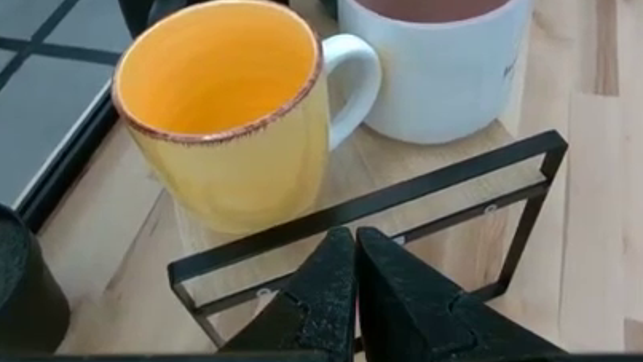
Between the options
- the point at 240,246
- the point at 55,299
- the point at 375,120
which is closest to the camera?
the point at 240,246

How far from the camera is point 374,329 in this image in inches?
3.47

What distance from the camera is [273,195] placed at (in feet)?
0.739

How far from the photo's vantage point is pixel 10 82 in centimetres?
215.0

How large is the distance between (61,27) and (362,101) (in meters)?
2.537

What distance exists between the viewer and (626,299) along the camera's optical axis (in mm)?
399

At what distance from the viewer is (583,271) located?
1.359 ft

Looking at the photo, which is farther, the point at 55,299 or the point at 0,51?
the point at 0,51

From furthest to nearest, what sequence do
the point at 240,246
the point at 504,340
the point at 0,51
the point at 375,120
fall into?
the point at 0,51, the point at 375,120, the point at 240,246, the point at 504,340

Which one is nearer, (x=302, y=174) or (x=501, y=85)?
(x=302, y=174)

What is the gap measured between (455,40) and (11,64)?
2.503 meters

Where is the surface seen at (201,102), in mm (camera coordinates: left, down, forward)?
(59, -39, 252)

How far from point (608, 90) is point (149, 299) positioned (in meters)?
0.488

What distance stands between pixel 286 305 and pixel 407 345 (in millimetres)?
17

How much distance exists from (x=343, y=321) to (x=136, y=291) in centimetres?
42.3

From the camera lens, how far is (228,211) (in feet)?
0.748

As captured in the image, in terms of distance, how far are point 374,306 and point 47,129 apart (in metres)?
2.153

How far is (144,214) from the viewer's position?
1.643ft

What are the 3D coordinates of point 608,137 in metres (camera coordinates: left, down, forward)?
(-0.270, -0.041, 0.490)

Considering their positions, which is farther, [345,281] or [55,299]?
[55,299]

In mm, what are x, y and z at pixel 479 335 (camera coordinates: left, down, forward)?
(-19, 19, 63)

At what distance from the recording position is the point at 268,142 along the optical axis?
19.4cm

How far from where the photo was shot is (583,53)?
1.845ft
